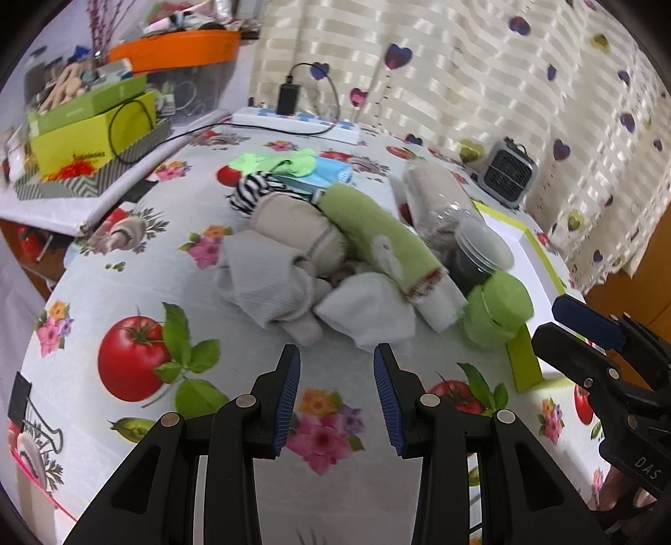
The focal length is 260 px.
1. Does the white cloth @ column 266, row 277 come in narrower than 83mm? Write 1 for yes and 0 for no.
1
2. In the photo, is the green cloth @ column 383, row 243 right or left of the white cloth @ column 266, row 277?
Right
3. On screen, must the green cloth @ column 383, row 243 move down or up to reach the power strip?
Up
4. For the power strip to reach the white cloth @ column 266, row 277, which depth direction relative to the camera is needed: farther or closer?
Closer
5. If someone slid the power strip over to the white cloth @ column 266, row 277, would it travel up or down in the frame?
Down
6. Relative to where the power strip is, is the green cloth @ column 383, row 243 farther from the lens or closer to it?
Closer
